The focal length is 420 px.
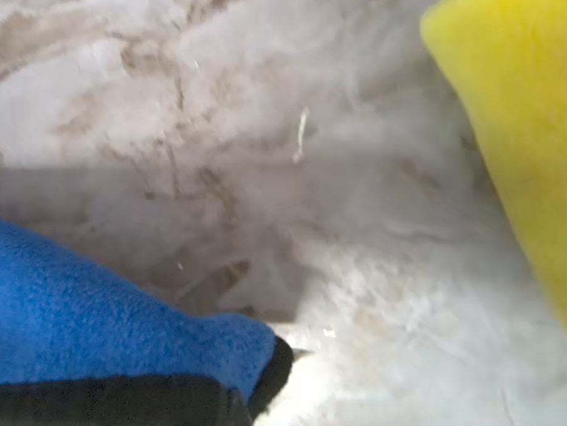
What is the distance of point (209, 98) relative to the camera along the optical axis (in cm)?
14.3

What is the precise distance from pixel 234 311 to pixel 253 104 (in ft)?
0.24

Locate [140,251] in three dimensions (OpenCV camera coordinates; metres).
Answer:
(-0.056, 0.014, 0.156)

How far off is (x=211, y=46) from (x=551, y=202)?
0.353 feet

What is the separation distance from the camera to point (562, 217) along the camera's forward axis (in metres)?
0.12

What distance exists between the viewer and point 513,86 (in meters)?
0.11

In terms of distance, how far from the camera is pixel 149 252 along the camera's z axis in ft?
0.51

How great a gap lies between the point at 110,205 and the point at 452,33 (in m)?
0.12

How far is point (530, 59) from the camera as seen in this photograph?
108mm

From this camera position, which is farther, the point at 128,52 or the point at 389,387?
the point at 389,387

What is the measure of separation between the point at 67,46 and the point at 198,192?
72mm

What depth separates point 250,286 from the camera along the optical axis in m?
0.16

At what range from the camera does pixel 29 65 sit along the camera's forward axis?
0.469 feet

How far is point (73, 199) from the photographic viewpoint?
0.502 feet

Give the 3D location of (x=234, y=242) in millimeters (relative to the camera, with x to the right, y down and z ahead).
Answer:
(-19, 10, 154)

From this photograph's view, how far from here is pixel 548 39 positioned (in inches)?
4.17

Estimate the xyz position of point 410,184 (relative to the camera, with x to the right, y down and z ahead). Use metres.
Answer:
(0.040, -0.009, 0.147)

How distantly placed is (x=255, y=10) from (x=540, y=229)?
0.10 metres

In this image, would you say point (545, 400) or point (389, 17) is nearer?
point (389, 17)

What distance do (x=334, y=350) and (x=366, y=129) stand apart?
2.92 inches
